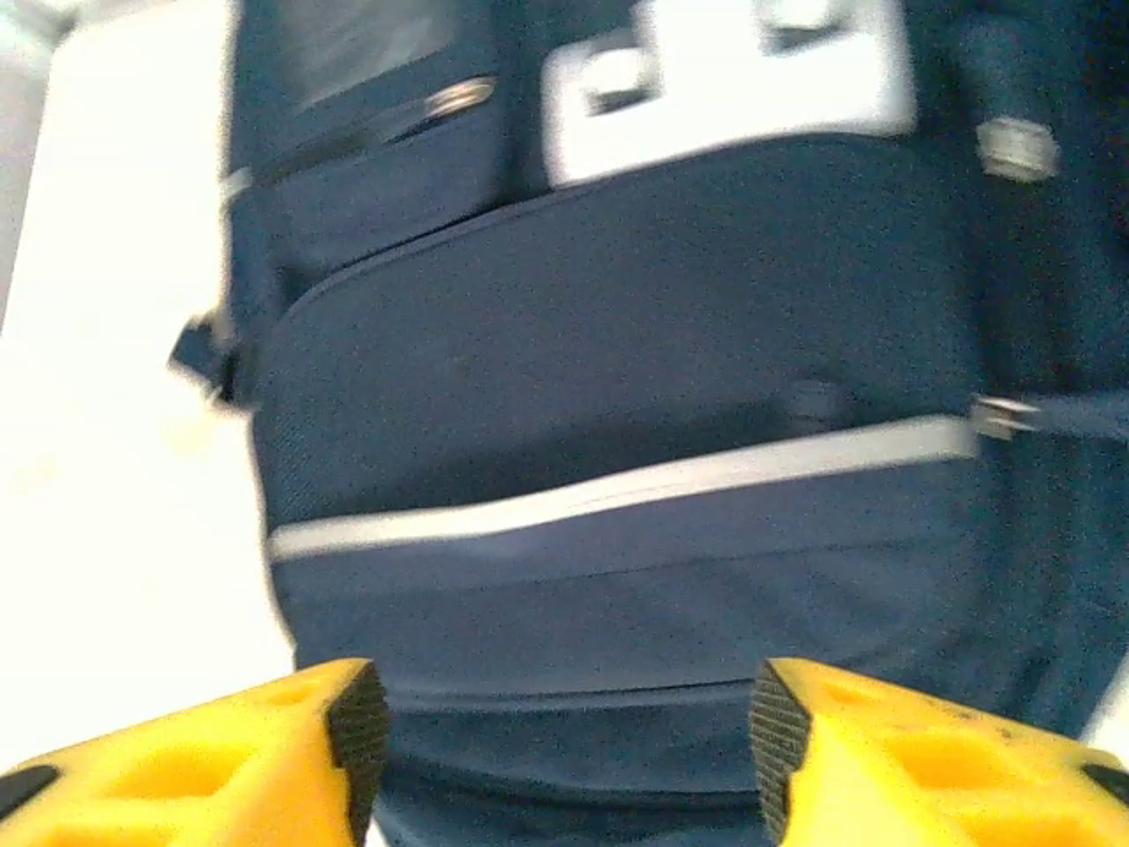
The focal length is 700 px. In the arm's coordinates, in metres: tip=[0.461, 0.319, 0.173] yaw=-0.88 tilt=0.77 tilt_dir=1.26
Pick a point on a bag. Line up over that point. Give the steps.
Bag: pixel (613, 442)
Spot straight below the gripper: (734, 628)
Gap right in the image ≈ -0.035 m
Gap up in the image ≈ 0.051 m
Image right, in the arm's axes = (cos(yaw), sin(yaw)) = (cos(-0.88), sin(-0.88)) = (0.637, -0.771)
Image up, in the arm's axes = (-sin(yaw), cos(yaw)) = (0.771, 0.637)
Move = gap right × image right + gap up × image up = -0.035 × (0.637, -0.771) + 0.051 × (0.771, 0.637) = (0.017, 0.059) m
Goal = tip + move = (0.461, 0.319) + (0.017, 0.059) = (0.478, 0.378) m
Length of the move = √(0.017² + 0.059²) = 0.061 m
Lined up before the move (within 0.02 m)? 0.061 ≥ 0.02, so no
